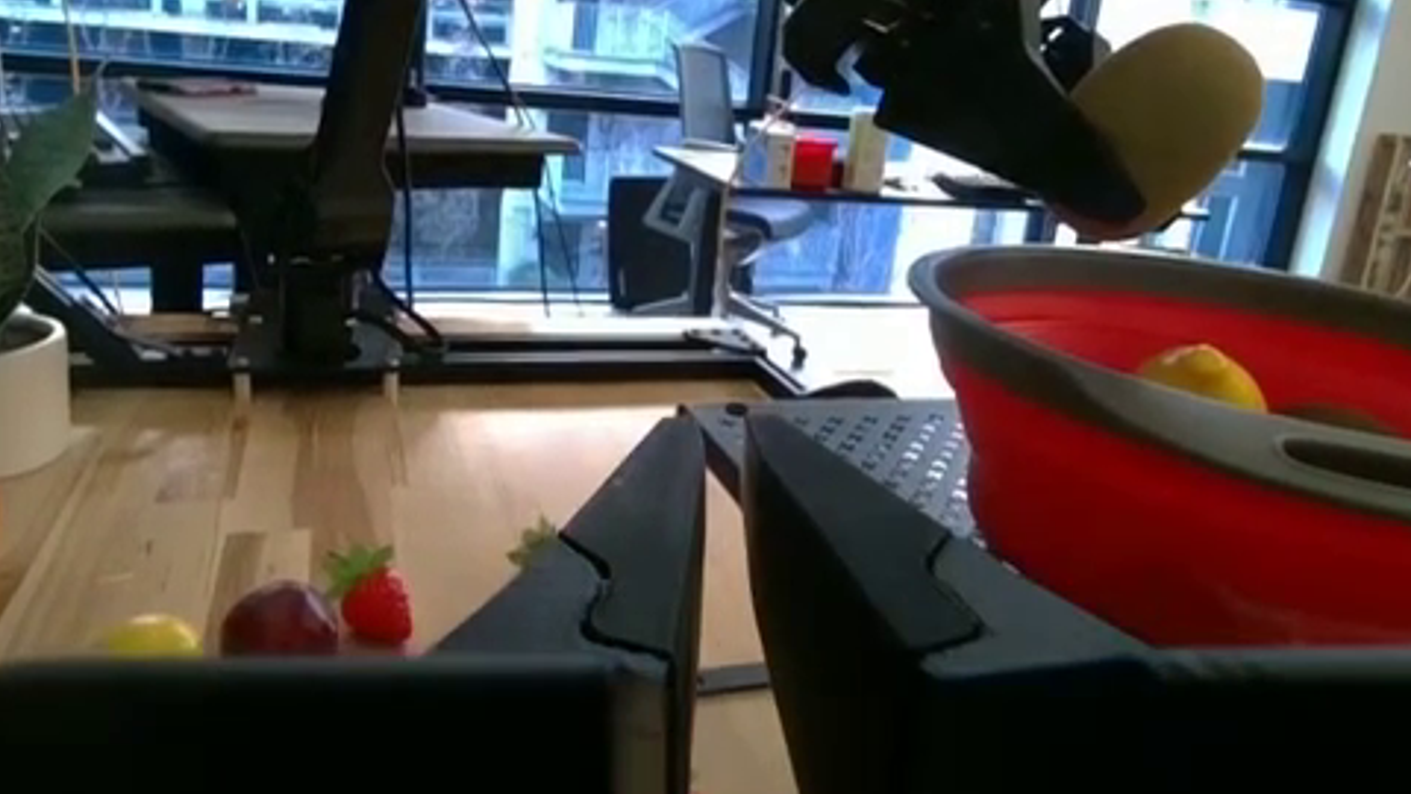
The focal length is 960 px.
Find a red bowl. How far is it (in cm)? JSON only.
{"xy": [1230, 524], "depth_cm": 19.6}
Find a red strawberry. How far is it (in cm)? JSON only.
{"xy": [368, 592], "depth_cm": 43.8}
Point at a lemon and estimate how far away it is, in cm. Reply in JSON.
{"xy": [166, 633], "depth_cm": 36.6}
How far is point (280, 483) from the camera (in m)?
0.577
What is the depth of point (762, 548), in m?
0.093
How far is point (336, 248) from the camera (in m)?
0.692
